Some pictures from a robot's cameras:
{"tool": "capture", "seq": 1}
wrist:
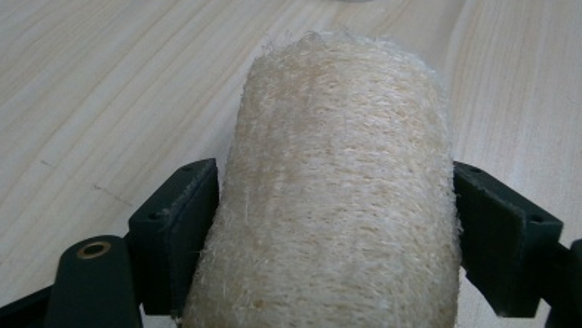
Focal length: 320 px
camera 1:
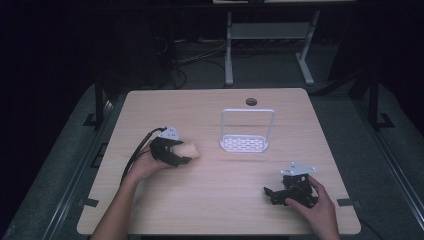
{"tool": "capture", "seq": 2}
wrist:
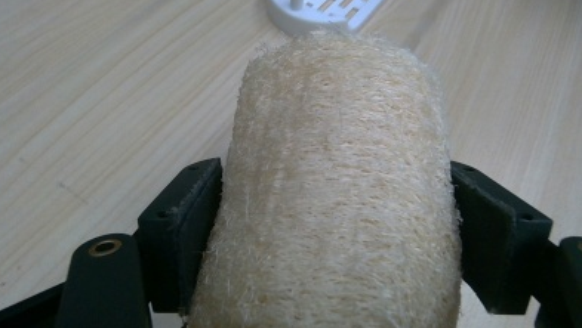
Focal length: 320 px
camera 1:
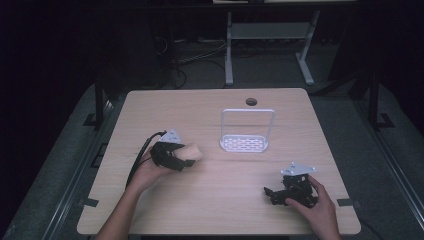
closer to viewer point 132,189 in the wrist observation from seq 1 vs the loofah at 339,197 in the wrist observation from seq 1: the loofah at 339,197 in the wrist observation from seq 1
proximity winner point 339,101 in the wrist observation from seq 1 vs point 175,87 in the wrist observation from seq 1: point 339,101 in the wrist observation from seq 1
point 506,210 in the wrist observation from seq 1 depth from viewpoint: 6.8 cm
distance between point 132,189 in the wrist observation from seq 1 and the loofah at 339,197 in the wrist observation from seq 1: 9.8 cm
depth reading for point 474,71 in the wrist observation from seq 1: 15.6 cm
